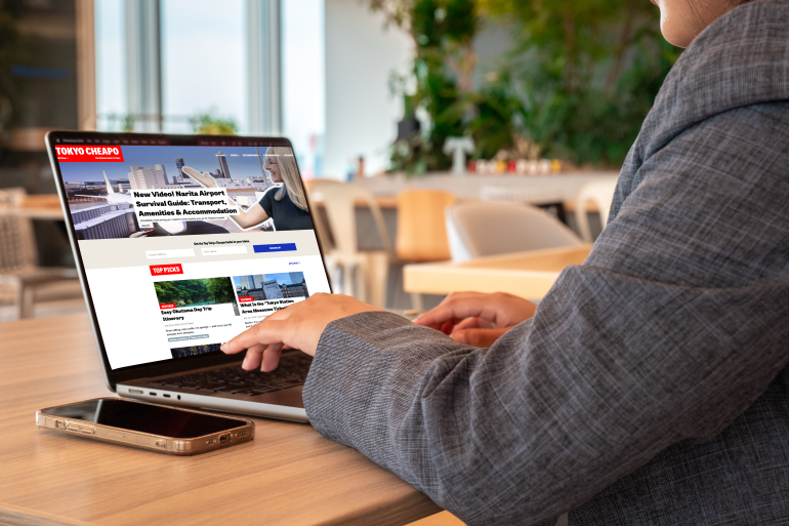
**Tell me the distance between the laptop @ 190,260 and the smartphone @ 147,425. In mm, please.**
The distance is about 190mm.

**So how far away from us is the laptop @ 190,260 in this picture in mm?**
Roughly 1001mm from the viewpoint.

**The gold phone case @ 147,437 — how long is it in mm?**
Approximately 141mm.

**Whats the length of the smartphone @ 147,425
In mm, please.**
I make the smartphone @ 147,425 about 146mm.

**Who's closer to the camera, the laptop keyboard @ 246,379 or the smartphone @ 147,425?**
Closer: the smartphone

